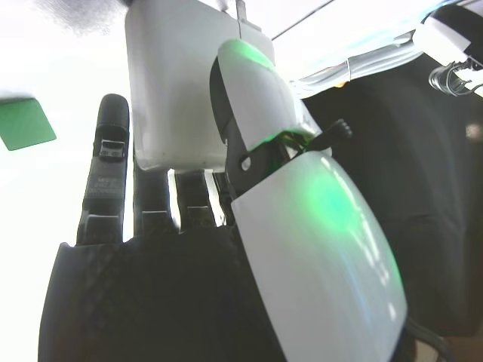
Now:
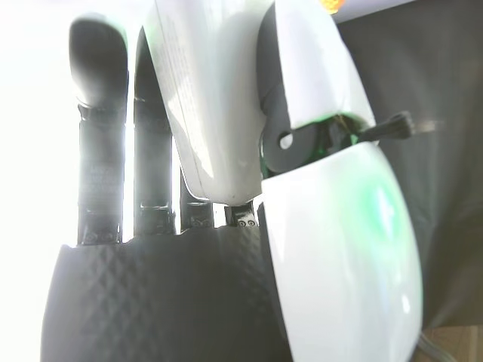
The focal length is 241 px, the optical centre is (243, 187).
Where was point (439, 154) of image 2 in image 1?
[457, 164]
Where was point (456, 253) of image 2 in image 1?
out of view
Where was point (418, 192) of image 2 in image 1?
[443, 200]
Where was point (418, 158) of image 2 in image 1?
[437, 169]
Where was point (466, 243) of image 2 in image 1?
out of view
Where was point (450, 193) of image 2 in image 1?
[474, 198]
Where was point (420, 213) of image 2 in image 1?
[448, 219]
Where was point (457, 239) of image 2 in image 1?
out of view
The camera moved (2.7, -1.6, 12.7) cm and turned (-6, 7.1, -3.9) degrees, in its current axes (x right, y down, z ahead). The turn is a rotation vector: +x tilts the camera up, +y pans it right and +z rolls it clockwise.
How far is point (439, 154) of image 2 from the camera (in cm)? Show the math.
In image 1: (457, 164)
Lens distortion: too large to triangulate
Estimated depth ~ 61.4 cm
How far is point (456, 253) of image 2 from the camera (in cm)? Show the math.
In image 1: out of view, so can't triangulate
Estimated depth ~ 69.5 cm
